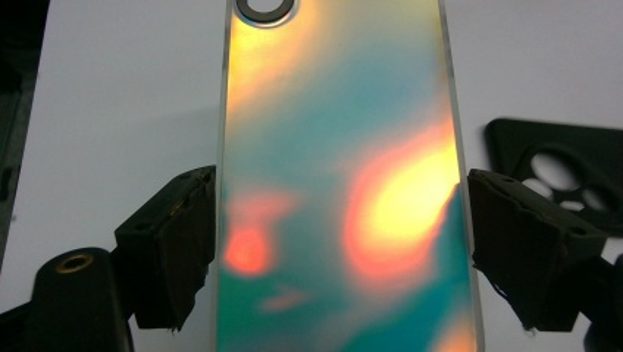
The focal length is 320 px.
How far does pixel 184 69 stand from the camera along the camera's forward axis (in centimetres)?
24.7

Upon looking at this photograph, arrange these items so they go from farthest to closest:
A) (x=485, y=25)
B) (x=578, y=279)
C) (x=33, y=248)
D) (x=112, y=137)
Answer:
(x=485, y=25) → (x=112, y=137) → (x=33, y=248) → (x=578, y=279)

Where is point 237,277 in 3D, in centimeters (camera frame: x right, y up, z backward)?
(-1.8, -2.5, -7.8)

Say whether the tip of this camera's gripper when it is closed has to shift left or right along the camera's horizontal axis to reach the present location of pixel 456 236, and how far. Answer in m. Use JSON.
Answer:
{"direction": "right", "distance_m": 0.027}

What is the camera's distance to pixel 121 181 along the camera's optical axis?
0.630ft

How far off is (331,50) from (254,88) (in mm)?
24

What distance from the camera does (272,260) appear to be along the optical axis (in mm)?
78

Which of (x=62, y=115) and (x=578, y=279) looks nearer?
(x=578, y=279)

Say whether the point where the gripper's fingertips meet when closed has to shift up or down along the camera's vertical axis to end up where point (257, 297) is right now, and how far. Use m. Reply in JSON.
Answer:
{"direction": "down", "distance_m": 0.022}

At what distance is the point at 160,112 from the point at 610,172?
0.286 metres

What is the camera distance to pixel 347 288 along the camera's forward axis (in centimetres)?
7.7

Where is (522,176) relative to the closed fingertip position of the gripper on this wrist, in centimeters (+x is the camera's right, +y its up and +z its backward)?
(11.2, 0.7, -7.0)

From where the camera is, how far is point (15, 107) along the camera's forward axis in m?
1.014

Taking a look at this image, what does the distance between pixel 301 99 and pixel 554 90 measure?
245mm

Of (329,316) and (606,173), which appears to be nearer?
(329,316)

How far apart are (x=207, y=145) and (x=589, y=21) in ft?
1.144

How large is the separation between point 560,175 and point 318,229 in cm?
18.4

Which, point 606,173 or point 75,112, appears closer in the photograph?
point 606,173

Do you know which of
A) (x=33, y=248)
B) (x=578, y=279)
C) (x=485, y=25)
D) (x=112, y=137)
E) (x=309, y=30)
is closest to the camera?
(x=578, y=279)

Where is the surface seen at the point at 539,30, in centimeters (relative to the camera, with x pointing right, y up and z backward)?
(20.1, 12.9, -27.9)

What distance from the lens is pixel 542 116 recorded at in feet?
0.736

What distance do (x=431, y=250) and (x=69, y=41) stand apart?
0.323 meters

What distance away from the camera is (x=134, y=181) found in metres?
0.192

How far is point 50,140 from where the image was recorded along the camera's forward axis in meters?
0.209

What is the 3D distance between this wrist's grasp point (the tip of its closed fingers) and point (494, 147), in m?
0.137

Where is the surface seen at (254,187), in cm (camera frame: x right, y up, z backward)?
(-1.4, -0.3, -8.2)

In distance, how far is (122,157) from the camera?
202 millimetres
